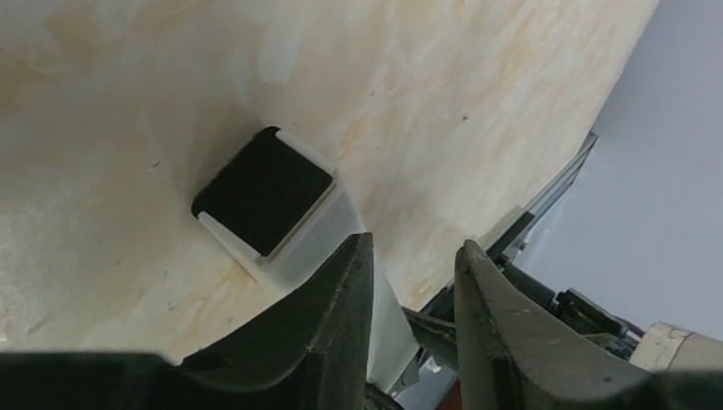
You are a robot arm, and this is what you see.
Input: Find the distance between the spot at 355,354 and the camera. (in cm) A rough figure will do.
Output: 11 centimeters
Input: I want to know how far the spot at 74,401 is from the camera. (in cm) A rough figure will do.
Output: 3 centimeters
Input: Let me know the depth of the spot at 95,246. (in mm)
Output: 125 millimeters
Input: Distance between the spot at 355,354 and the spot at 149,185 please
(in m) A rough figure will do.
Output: 0.06 meters
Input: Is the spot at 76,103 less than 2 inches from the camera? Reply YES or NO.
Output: NO
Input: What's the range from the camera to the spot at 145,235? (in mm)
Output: 135 millimeters
